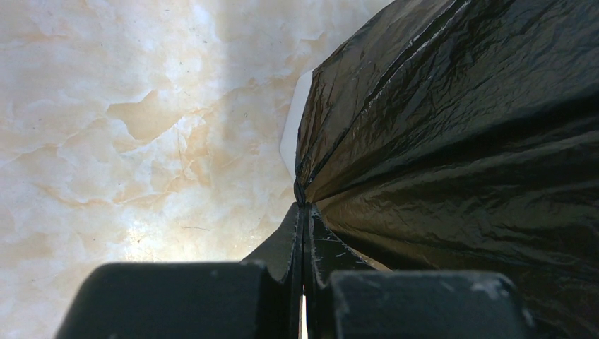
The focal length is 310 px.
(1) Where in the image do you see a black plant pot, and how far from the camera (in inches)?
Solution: Not found.
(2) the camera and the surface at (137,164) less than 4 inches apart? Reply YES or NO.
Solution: NO.
